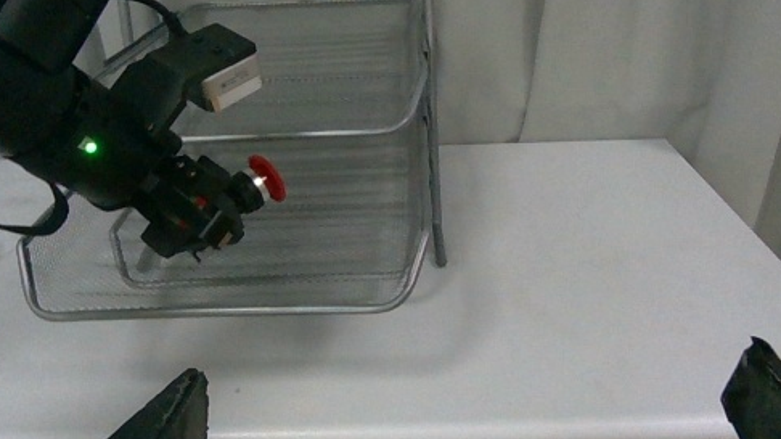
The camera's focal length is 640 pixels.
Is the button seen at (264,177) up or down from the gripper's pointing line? down
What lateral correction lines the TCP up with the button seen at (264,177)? left 9 centimeters
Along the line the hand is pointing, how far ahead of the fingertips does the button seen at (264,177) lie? 30 centimeters
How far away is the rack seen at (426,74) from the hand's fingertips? 42 centimeters
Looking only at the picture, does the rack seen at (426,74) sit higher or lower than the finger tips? higher
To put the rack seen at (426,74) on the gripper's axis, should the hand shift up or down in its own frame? down
